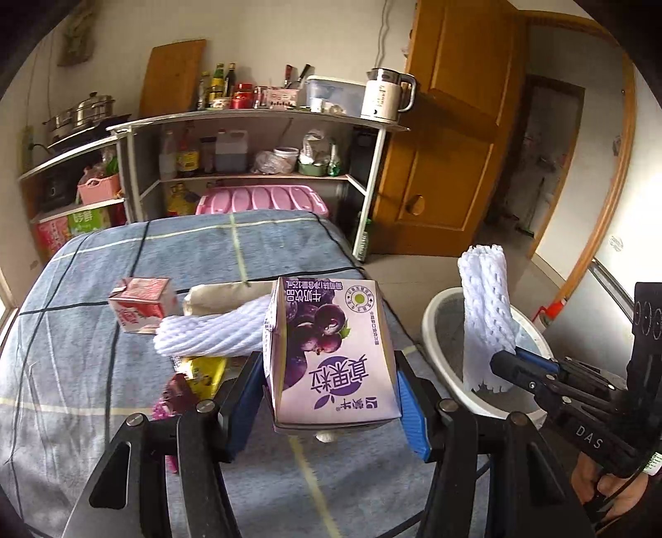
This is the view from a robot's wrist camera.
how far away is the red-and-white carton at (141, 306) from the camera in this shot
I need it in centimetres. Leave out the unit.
19.7
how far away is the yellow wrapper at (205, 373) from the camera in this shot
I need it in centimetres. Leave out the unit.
17.6
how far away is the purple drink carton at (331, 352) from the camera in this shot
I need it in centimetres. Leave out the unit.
10.3
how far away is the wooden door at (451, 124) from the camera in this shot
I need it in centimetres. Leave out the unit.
96.7
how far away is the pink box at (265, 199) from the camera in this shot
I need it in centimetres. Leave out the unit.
101.5
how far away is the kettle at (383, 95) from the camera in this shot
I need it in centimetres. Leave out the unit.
72.9
